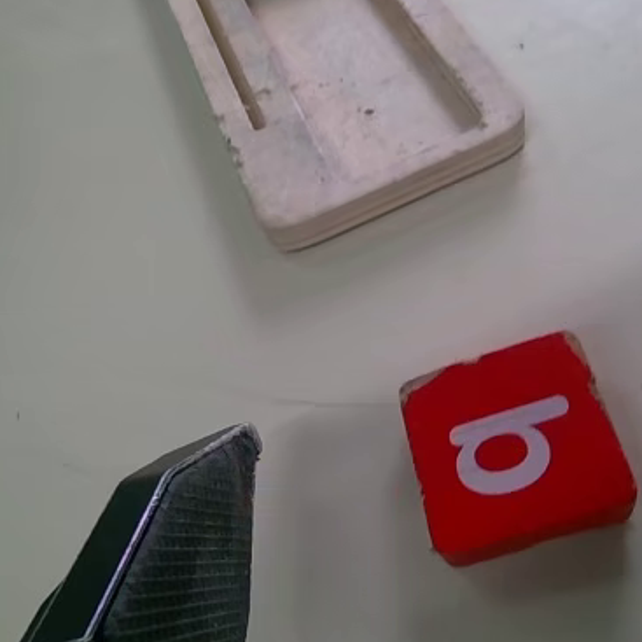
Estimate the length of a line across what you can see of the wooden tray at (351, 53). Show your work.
True span: about 5.8 cm
Edges: (213, 110), (449, 14)
Span in the image = sqrt((449 - 213)^2 + (110 - 14)^2) = 255 px
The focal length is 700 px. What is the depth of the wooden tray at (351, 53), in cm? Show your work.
Depth = focal length * true span / span in the image = 700 * 5.8 / 255 = 15.9 cm
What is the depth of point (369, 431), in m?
0.123
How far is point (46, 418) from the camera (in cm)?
13.6
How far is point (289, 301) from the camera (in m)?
0.139
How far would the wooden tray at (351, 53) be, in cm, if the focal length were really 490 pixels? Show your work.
Depth = focal length * true span / span in the image = 490 * 5.8 / 255 = 11.1 cm
